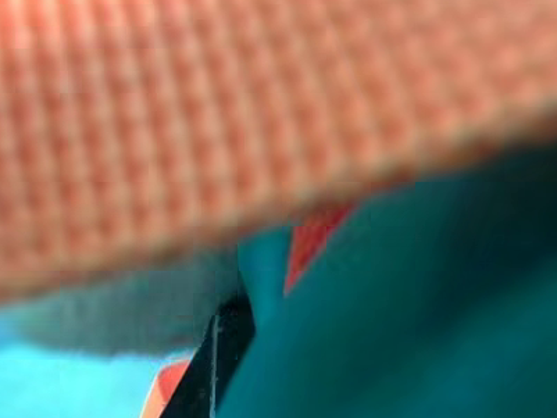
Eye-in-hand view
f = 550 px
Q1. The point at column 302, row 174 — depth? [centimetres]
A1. 5.4 centimetres

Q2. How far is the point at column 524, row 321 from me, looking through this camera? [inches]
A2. 2.1 inches

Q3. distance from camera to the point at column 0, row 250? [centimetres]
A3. 6.3 centimetres

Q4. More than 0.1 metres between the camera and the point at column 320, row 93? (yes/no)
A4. No

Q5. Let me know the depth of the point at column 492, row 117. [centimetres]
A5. 6.2 centimetres

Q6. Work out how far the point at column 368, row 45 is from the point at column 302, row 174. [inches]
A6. 0.6 inches

